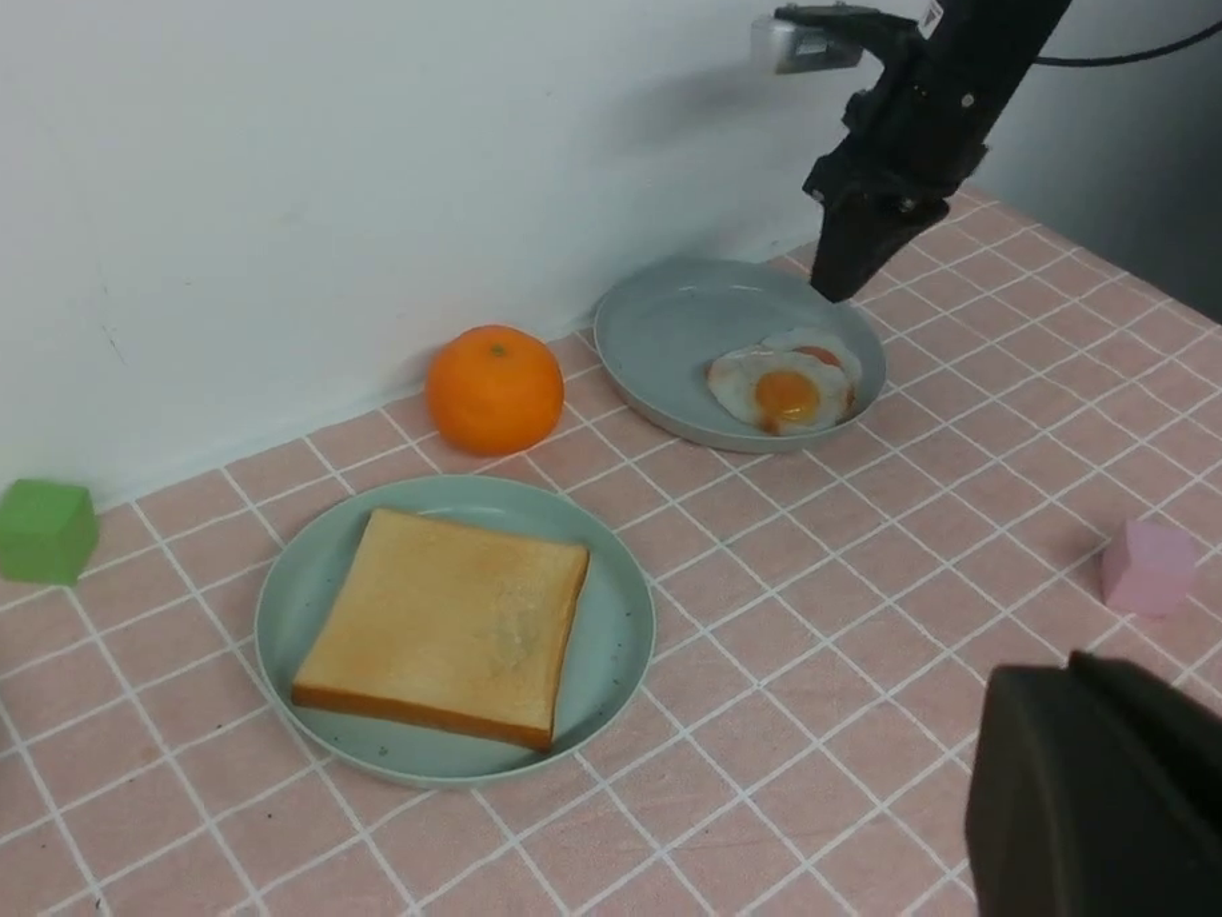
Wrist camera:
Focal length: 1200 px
The width across the toast slice near (436, 654) works out to 0.109 m.
The plate near (412, 754) is roughly 0.191 m across.
The actual distance between the pink cube near (1149, 565) and the green block near (39, 527) is close to 0.553 m.
The toast slice near (436, 654) and the plate near (412, 754) sit about 0.045 m from each other.
